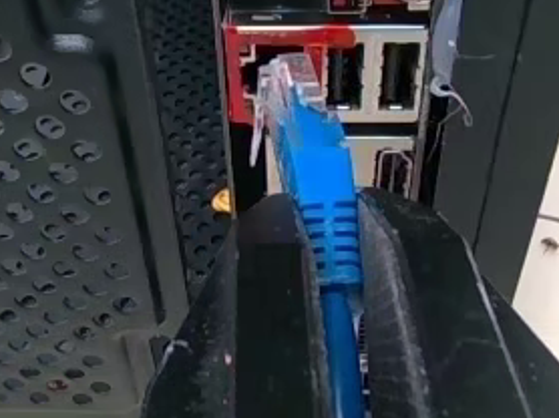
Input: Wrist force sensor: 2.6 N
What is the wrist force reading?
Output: The wrist force reading is 2.6 N.
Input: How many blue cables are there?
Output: There is one blue cable.
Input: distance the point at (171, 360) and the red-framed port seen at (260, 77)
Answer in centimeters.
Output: ~6.5 centimeters
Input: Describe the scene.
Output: Two black gripper fingers hold a blue network cable with a clear plastic plug in front of a panel of ports. One port is outlined in red, and there are dark metal panels with many small holes on the left. A dark vertical panel stands on the right, with a pale surface beyond it.
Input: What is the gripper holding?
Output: The gripper is holding a blue cable by its connector.
